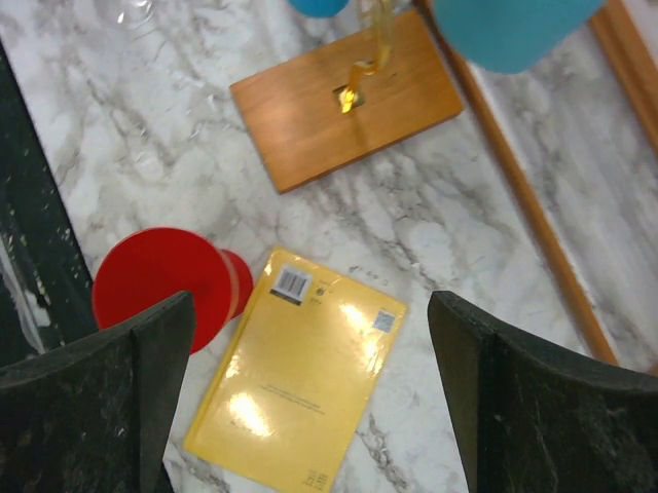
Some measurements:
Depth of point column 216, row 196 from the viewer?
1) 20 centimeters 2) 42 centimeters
2)
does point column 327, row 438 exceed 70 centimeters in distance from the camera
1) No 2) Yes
1)
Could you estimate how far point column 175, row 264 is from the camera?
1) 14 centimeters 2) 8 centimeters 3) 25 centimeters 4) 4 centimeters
3)
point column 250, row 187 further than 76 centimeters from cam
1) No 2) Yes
1)
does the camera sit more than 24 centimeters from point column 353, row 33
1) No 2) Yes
2)
